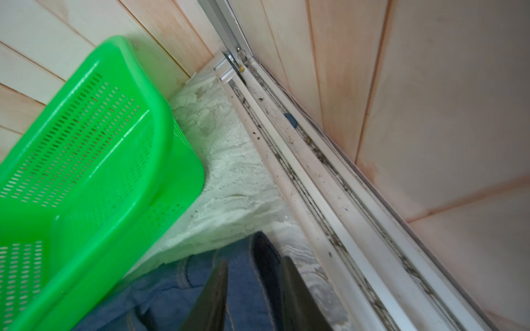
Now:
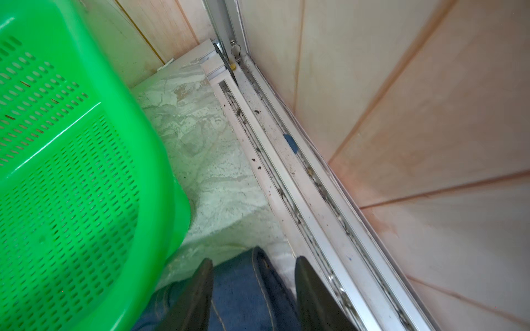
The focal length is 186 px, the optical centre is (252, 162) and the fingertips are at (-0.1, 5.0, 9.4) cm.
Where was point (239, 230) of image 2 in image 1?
[240, 184]
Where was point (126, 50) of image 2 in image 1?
[163, 71]
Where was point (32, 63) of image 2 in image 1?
[108, 88]
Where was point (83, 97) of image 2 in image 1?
[137, 109]
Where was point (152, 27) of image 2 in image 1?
[178, 51]
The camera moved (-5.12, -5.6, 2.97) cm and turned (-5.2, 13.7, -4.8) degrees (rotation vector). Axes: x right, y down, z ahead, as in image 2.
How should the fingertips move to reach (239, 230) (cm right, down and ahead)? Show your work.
In image 1: (240, 184)
Lens distortion: small
With the camera's turn undone = (240, 184) rotated by (5.2, -13.7, 4.8) degrees = (193, 165)
Disparity in y = 165 - 230 = -65 px
Pixels from centre = 165 - 162 = 3 px
Depth = (focal length * move down - pixels from centre * move ahead) / disparity = (186 * (-5.6) - 3 * 2.97) / (-65) = (-1041.6 - 8.91) / (-65) = -1050.51 / (-65) = 16.2 cm
Right of the camera: about -1.1 cm
Down from the camera: about 5.6 cm
From the fingertips = (right, down, depth) - fingertips = (-1.1, 5.6, 16.2) - (-0.1, 5.0, 9.4) = (-1.0, 0.6, 6.8) cm
If I closed now, would that point be between the fingertips? no
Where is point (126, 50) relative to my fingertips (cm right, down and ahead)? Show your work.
In image 1: (163, 71)
Lens distortion: small, but non-square pixels can throw off triangulation
Estimated depth: about 22.5 cm
Right of the camera: about -15.2 cm
Down from the camera: about -12.8 cm
From the fingertips = (right, down, depth) - fingertips = (-15.2, -12.8, 22.5) - (-0.1, 5.0, 9.4) = (-15.1, -17.8, 13.1) cm
If I closed now, would that point be between the fingertips? no
